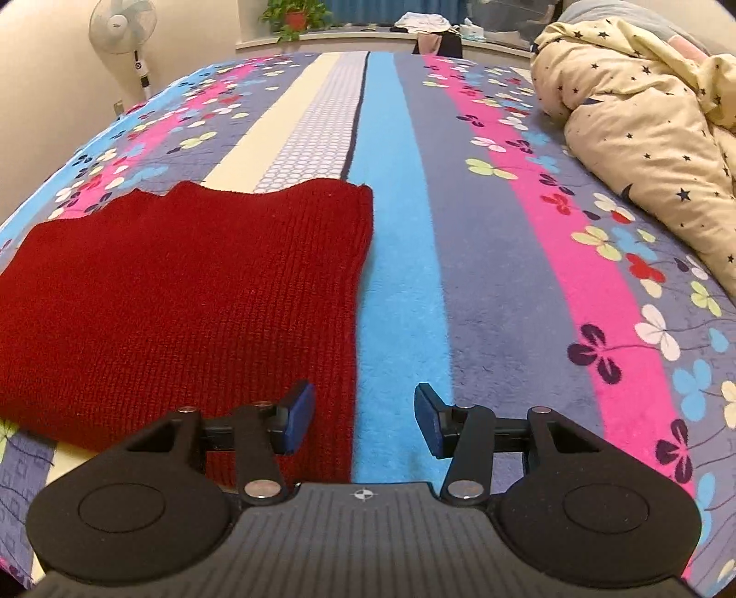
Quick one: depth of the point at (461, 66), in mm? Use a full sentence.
Measured from the camera, the point at (461, 66) is 1053 millimeters away.
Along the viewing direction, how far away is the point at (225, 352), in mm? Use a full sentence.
Seen from the camera, the point at (225, 352) lies at a depth of 203 millimeters.
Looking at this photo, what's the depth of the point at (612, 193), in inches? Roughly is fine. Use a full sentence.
In camera coordinates, the point at (612, 193) has a depth of 18 inches.
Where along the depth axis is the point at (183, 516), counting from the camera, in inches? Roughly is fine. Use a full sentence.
Looking through the camera, the point at (183, 516) is about 2 inches away.
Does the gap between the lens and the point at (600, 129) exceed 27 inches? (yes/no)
no
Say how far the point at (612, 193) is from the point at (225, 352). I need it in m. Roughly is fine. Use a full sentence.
The vector from the point at (612, 193) to the point at (225, 352) has a length of 0.63 meters.
